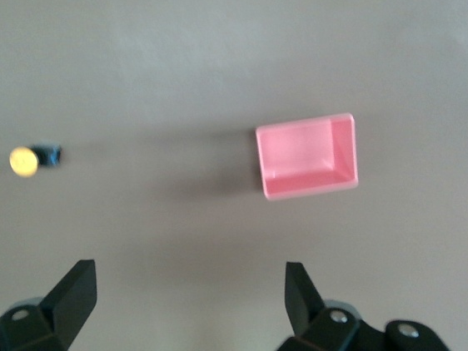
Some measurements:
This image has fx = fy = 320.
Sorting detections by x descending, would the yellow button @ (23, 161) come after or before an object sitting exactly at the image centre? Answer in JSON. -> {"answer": "after"}
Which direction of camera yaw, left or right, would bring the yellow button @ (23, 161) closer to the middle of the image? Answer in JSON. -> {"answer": "left"}
